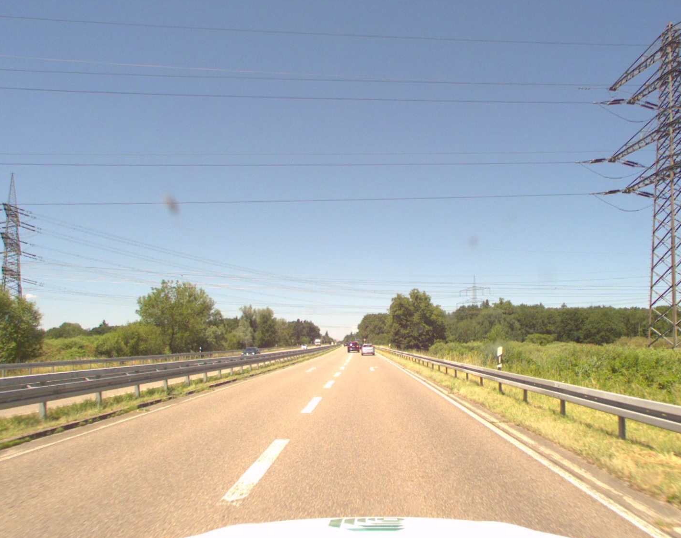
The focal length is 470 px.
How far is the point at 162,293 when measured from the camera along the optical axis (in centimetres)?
7350

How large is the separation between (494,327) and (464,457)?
3629 cm

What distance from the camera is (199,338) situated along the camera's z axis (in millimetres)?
72745

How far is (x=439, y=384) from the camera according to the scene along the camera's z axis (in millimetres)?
16370

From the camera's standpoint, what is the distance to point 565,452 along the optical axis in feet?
19.1

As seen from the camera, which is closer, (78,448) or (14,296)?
(78,448)

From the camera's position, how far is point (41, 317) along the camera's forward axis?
38.6 metres

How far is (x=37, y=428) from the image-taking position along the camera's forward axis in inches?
326

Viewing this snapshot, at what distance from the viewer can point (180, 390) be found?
14.9 metres

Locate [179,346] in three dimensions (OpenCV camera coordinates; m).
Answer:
(-25.32, 12.37, 74.27)

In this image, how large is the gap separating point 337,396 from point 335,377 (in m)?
8.15

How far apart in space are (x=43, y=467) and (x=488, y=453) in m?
5.88

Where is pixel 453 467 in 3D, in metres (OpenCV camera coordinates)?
(1.39, 2.37, 5.33)

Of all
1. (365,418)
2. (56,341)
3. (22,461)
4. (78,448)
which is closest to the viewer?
(22,461)

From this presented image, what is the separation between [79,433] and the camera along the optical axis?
8336 millimetres

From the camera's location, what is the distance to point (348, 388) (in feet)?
51.4

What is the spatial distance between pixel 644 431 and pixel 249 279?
51.5 meters

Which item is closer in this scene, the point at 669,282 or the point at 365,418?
the point at 365,418

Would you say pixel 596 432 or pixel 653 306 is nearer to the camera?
pixel 596 432

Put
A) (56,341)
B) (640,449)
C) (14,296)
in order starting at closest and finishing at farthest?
(640,449) → (14,296) → (56,341)

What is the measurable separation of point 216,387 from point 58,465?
36.2ft

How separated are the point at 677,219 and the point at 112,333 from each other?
57.6 meters

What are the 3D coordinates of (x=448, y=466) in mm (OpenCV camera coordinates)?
(1358, 2406, 5422)
